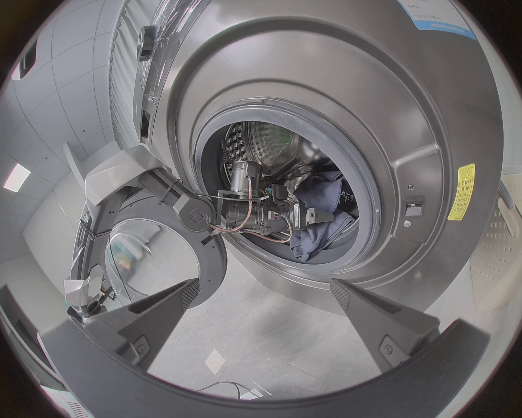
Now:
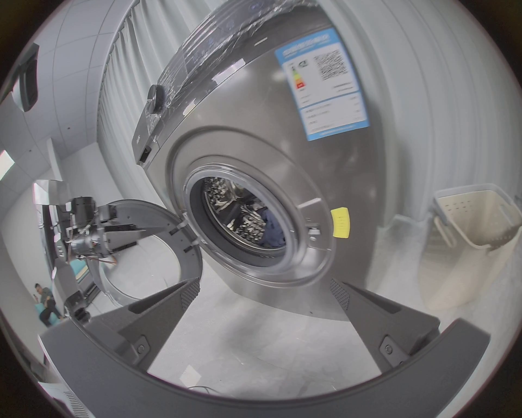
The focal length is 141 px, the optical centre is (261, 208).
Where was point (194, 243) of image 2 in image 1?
[214, 233]
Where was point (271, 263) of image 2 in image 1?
[318, 258]
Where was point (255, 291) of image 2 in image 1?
[289, 287]
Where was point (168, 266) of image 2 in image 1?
[185, 261]
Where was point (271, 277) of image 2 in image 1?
[317, 276]
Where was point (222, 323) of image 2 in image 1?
[250, 320]
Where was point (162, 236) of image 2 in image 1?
[173, 224]
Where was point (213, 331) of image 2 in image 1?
[239, 328]
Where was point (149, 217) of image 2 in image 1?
[156, 202]
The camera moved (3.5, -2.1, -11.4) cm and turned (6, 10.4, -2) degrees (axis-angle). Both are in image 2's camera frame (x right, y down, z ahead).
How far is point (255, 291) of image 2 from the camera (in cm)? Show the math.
Same point in image 1: (289, 287)
Lens distortion: too large to triangulate
Depth ≈ 52.2 cm
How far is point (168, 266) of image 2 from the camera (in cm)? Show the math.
Same point in image 1: (185, 261)
Lens distortion: too large to triangulate
Depth ≈ 40.5 cm
